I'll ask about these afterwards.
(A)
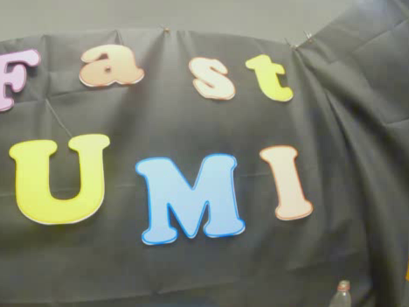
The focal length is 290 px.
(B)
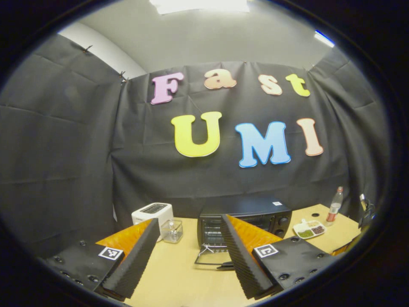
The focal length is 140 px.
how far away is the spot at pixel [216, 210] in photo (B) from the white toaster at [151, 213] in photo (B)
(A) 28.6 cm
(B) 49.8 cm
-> A
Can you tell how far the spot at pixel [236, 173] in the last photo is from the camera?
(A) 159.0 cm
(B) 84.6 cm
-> B
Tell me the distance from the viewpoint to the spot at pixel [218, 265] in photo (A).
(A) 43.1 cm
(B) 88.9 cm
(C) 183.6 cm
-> B
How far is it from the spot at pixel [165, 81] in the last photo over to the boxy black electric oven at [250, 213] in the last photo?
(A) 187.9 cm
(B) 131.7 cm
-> B
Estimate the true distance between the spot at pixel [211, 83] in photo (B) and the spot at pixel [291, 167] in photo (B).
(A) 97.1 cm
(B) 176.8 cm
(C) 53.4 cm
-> A
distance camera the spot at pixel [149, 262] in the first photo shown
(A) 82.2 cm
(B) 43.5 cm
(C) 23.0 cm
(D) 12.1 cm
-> A
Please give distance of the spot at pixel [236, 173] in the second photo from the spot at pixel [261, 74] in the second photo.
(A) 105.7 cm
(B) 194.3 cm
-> A
